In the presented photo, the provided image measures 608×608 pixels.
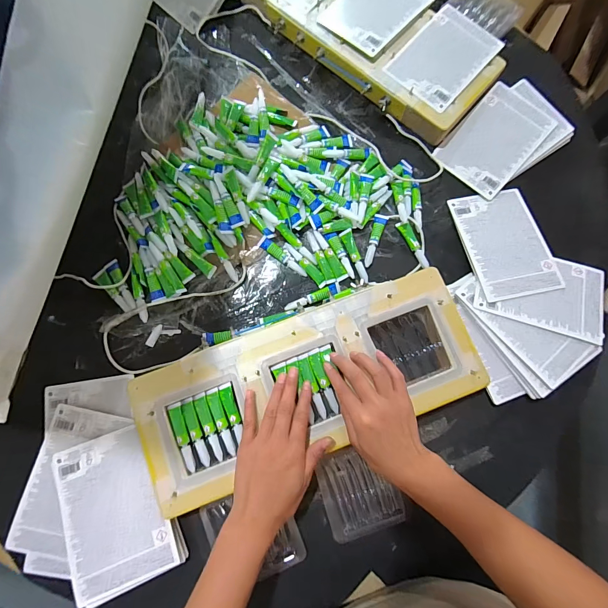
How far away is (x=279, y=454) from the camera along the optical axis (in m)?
0.360

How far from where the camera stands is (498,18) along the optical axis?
1.785 ft

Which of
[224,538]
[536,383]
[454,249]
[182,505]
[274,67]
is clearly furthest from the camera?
[274,67]

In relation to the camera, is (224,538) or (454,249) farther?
(454,249)

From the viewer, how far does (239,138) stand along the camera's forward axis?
1.593 ft

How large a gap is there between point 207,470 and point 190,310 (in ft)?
0.680

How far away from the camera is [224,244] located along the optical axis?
467 mm

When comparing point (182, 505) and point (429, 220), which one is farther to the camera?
point (429, 220)

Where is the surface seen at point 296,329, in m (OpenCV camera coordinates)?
(-0.009, 0.033, 0.424)

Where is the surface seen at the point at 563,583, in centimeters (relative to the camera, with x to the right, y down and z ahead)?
(22.7, 24.4, 28.7)

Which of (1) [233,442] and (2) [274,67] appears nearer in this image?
(1) [233,442]

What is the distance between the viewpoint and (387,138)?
0.524 m

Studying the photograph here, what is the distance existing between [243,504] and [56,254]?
329 millimetres

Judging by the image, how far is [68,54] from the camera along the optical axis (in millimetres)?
337

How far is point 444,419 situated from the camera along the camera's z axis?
17.30 inches

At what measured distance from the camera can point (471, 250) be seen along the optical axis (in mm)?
476

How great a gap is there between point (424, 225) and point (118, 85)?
43.4 cm

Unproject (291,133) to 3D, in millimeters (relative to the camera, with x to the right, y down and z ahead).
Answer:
(-18, -257, 497)

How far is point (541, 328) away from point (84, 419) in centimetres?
61.1

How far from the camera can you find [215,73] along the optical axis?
53.8 centimetres

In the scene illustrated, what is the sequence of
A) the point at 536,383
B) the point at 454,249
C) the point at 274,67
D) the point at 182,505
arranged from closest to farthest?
the point at 182,505 → the point at 536,383 → the point at 454,249 → the point at 274,67

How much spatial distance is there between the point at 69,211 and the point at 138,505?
0.349 m

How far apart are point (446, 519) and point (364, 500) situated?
0.110 metres
